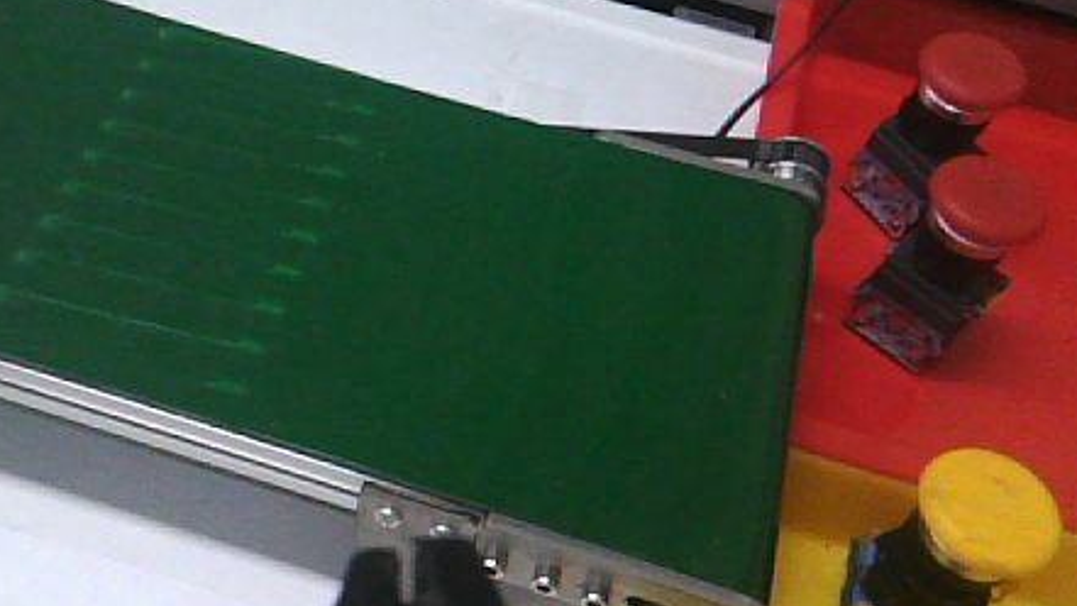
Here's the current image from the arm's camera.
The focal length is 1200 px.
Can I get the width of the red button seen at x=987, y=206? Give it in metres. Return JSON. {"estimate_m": 0.035}
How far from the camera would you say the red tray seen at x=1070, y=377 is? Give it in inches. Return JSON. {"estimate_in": 17.6}
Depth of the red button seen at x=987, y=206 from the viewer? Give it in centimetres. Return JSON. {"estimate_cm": 39.0}
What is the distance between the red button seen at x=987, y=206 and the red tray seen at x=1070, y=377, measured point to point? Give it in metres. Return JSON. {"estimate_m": 0.100}
